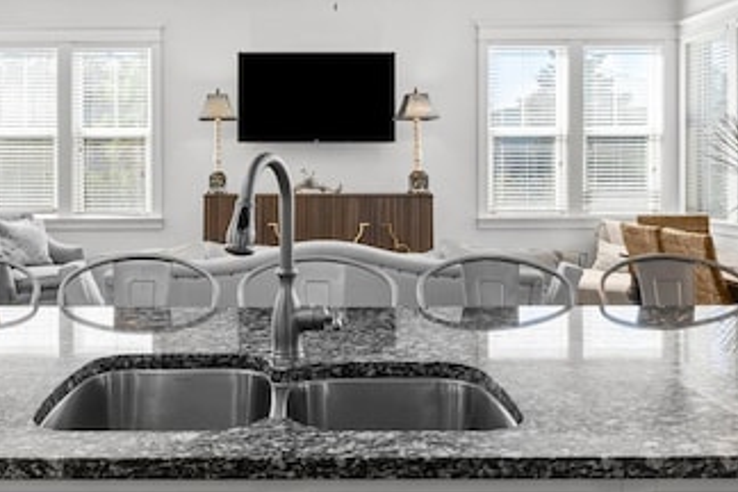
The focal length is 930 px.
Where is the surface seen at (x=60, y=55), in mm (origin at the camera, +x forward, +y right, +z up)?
(7602, -2626, 1617)

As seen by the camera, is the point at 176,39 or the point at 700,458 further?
the point at 176,39

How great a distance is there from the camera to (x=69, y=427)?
1.53 m

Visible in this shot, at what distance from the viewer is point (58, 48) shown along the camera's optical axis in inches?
299

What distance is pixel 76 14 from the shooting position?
7571 mm

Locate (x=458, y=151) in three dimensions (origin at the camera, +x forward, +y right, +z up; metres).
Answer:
(7.93, 0.75, 0.81)

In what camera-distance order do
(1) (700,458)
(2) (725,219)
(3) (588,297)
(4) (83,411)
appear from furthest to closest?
(2) (725,219)
(3) (588,297)
(4) (83,411)
(1) (700,458)

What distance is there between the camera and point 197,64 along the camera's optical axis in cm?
769

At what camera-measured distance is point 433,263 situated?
3565mm

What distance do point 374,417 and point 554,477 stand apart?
24.2 inches

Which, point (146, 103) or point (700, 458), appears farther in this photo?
point (146, 103)

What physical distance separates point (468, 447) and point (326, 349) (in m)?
0.66

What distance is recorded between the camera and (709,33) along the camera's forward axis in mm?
7345

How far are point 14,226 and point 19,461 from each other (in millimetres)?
5966

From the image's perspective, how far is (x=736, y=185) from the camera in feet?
23.2

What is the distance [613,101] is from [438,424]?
682cm

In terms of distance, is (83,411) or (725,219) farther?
(725,219)

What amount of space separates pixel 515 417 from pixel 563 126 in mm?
6873

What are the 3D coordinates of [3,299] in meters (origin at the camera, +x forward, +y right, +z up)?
(5.19, -2.11, -0.31)

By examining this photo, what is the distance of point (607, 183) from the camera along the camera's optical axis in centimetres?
806

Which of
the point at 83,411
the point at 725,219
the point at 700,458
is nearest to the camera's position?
the point at 700,458

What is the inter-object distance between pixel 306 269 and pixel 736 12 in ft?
17.6

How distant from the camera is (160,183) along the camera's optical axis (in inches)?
304
